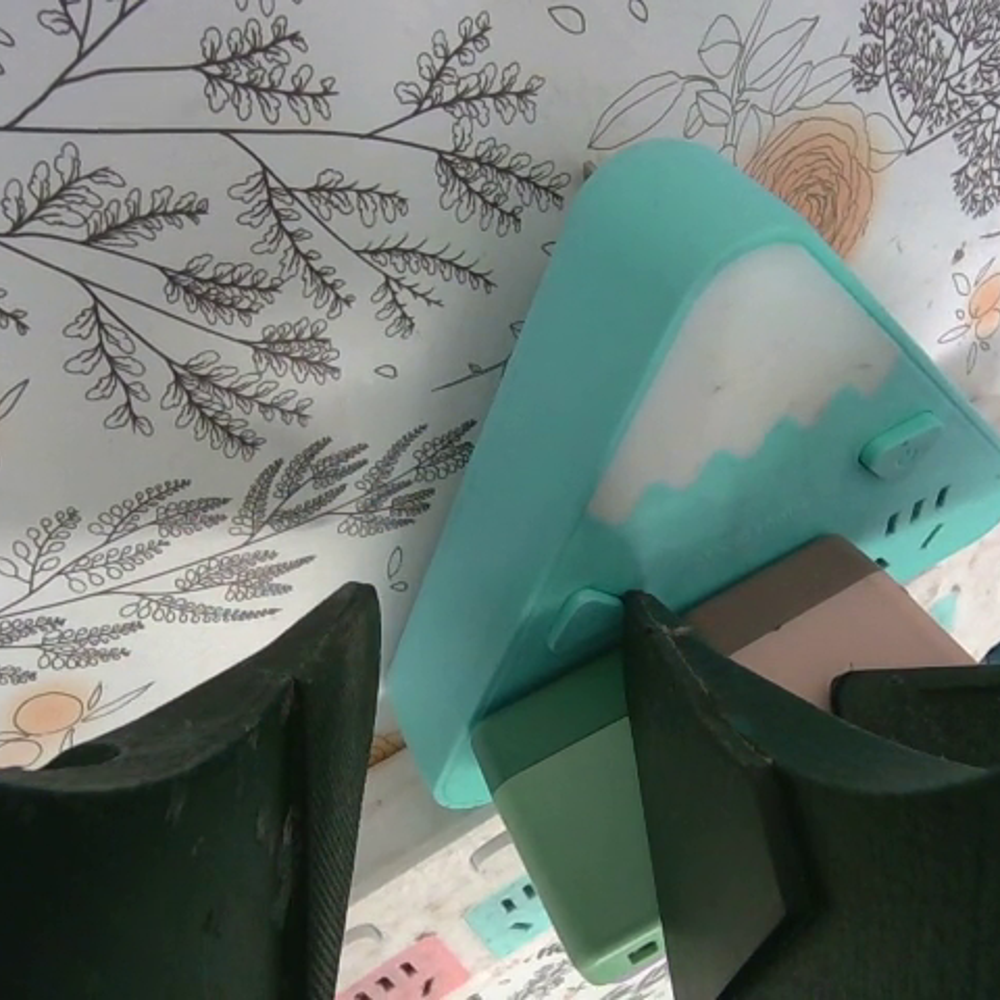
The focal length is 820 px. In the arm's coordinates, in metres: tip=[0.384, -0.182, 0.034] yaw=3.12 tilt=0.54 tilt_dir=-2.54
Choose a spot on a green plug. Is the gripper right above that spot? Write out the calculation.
Green plug: pixel (592, 834)
Going straight down, the gripper lands at: (496, 604)
Gap right in the picture ≈ -0.001 m
Gap up in the picture ≈ -0.020 m
Picture right, in the arm's axes = (cos(yaw), sin(yaw)) = (cos(3.12), sin(3.12)) = (-1.000, 0.022)
Picture up, in the arm's axes = (-sin(yaw), cos(yaw)) = (-0.022, -1.000)
Move = gap right · picture right + gap up · picture up = -0.001 · (-1.000, 0.022) + (-0.020) · (-0.022, -1.000) = (0.001, 0.020) m
Target = tip + move = (0.384, -0.182) + (0.001, 0.020) = (0.385, -0.162) m
Distance to move = √(0.001² + 0.020²) = 0.02002 m
Lined up (within 0.02 m)? 0.02002 ≥ 0.02, so no
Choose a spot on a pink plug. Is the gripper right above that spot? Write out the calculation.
Pink plug: pixel (830, 623)
Going straight down, the gripper lands at: (496, 604)
Gap right in the picture ≈ 0.052 m
Gap up in the picture ≈ -0.001 m
Picture right, in the arm's axes = (cos(yaw), sin(yaw)) = (cos(3.12), sin(3.12)) = (-1.000, 0.022)
Picture up, in the arm's axes = (-sin(yaw), cos(yaw)) = (-0.022, -1.000)
Move = gap right · picture right + gap up · picture up = 0.052 · (-1.000, 0.022) + (-0.001) · (-0.022, -1.000) = (-0.052, 0.002) m
Target = tip + move = (0.384, -0.182) + (-0.052, 0.002) = (0.332, -0.180) m
Distance to move = √((-0.052)² + 0.002²) = 0.052 m
Lined up (within 0.02 m)? 0.052 ≥ 0.02, so no
